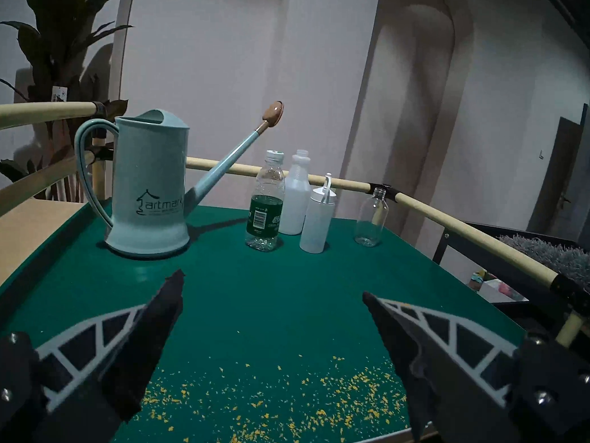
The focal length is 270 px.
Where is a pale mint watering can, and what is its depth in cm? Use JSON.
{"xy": [149, 204], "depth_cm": 40.0}
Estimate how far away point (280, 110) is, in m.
0.575
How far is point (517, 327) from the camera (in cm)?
41.6
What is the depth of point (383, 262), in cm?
58.4
